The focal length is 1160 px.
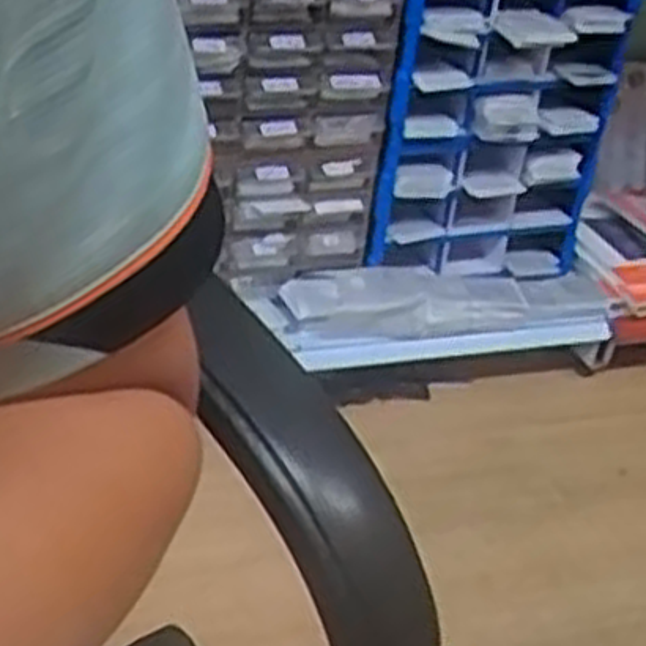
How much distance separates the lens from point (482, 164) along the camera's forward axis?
175.5 centimetres

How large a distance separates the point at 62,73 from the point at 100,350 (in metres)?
0.079

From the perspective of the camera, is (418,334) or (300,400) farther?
(418,334)

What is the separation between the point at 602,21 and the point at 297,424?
54.73 inches

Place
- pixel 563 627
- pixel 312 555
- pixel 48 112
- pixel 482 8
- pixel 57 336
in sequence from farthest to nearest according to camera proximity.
pixel 482 8 → pixel 563 627 → pixel 312 555 → pixel 57 336 → pixel 48 112

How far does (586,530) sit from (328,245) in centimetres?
54.2

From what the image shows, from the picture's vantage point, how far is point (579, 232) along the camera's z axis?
1916mm

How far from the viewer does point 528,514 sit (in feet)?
5.116

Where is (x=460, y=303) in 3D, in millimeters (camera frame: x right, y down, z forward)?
(203, -27, 1728)

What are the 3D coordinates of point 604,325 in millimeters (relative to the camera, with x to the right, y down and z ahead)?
(435, 6, 1822)

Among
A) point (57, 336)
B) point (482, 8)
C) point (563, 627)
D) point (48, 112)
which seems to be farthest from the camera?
point (482, 8)

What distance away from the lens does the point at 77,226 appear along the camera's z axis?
29.2cm

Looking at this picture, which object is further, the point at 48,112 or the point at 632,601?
the point at 632,601

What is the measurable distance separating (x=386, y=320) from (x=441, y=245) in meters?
0.194

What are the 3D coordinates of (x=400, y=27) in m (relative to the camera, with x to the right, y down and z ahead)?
(0.104, -0.393, 1.607)

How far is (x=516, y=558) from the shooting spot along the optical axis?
1.498 m

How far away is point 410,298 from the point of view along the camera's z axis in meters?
1.681

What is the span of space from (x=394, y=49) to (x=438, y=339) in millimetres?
403

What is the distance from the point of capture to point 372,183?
5.511 ft

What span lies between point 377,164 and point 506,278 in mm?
279

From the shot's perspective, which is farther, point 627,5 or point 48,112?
point 627,5

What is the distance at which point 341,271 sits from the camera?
5.562 feet

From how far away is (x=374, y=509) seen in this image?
1.600 feet
